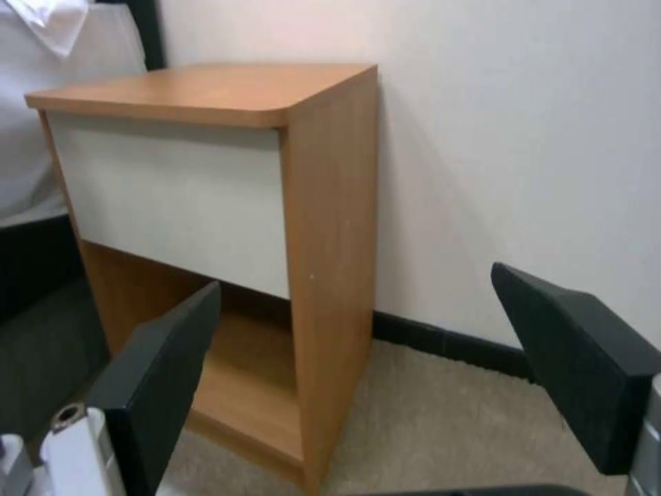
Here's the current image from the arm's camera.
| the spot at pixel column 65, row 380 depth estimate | 23.9in |
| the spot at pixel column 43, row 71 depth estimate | 19.2in |
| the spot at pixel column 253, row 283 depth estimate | 15.5in |
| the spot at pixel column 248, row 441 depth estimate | 20.2in |
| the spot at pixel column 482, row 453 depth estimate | 21.7in |
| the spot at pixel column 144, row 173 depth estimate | 15.4in |
